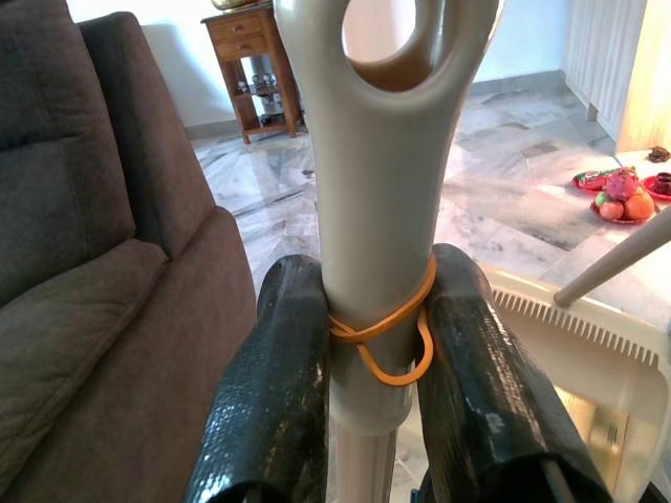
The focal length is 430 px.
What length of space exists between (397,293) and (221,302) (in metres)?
0.846

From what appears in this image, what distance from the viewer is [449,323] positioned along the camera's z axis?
0.216 ft

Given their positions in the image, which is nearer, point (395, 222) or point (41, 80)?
point (395, 222)

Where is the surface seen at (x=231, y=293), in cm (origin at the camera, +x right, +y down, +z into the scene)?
(-23.3, 9.4, 91.3)

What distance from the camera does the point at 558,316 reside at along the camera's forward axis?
0.404 meters

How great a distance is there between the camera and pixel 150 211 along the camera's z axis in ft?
2.541

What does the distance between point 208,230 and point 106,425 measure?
408 millimetres

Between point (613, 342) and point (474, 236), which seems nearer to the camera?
point (613, 342)

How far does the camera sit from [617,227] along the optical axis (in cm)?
131.7

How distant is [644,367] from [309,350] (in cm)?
43.0

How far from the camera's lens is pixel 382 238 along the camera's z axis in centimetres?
6.8

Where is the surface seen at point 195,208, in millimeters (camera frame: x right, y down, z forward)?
(-287, -83, 847)

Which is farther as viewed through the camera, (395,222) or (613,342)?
(613,342)

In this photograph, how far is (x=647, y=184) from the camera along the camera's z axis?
1415 mm

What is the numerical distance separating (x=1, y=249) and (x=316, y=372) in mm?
752

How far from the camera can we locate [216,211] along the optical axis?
908 mm

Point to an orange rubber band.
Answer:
[398, 313]

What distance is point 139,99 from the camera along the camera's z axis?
0.765 metres
